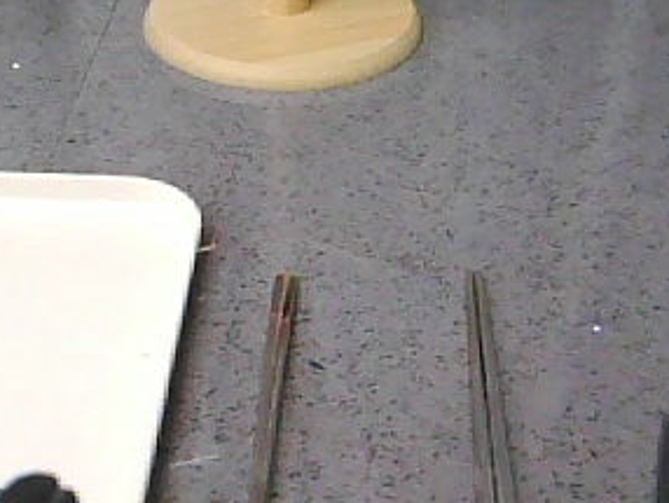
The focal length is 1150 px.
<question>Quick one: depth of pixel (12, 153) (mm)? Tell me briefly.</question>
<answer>510 mm, roughly.</answer>
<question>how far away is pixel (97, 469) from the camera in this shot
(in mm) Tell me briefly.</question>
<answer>362 mm, roughly.</answer>
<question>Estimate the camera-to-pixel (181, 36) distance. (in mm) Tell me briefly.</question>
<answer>Pixel (181, 36) sits about 584 mm away.</answer>
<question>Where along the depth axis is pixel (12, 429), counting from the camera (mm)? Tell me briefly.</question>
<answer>Close to 375 mm.</answer>
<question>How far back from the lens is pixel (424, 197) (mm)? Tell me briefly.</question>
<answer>I'd estimate 493 mm.</answer>
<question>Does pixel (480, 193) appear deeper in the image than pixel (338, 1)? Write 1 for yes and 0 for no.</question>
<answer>0</answer>
